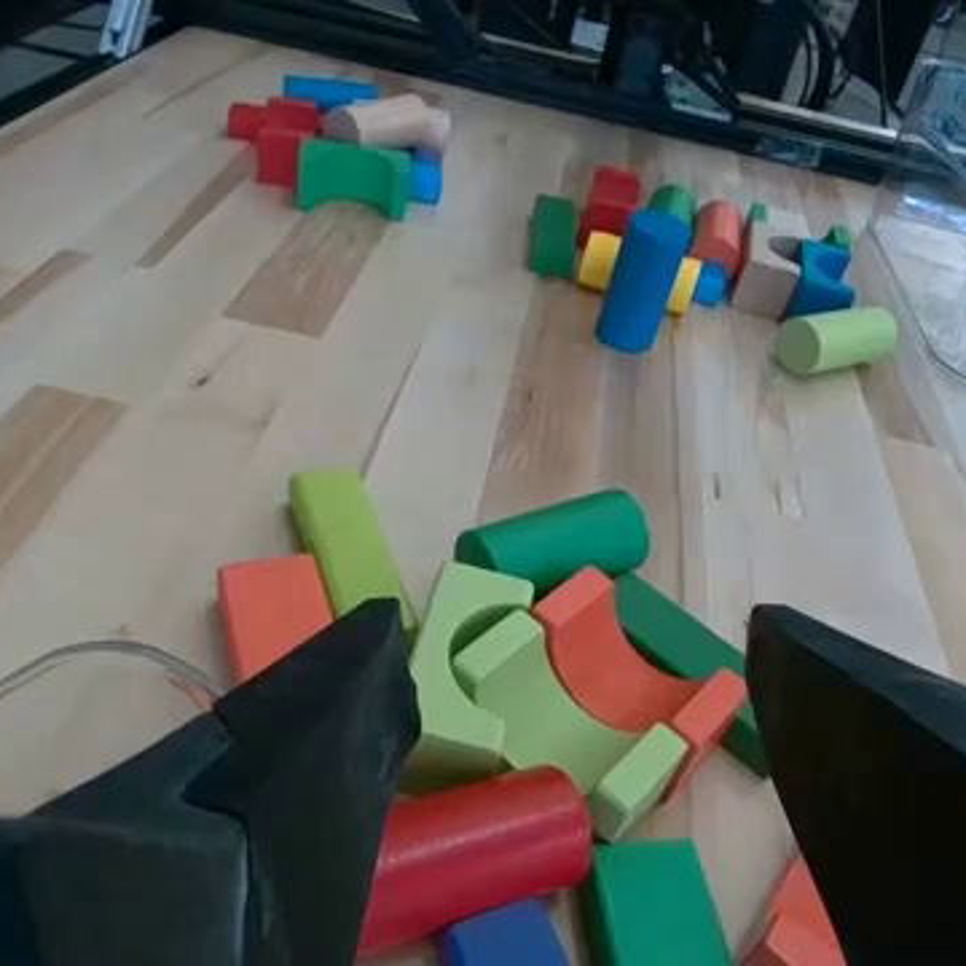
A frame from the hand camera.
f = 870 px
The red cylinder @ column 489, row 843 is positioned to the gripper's left.
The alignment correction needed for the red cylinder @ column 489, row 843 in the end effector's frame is 1 cm left and 9 cm down.
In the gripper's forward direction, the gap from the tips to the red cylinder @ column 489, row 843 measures 6 cm.
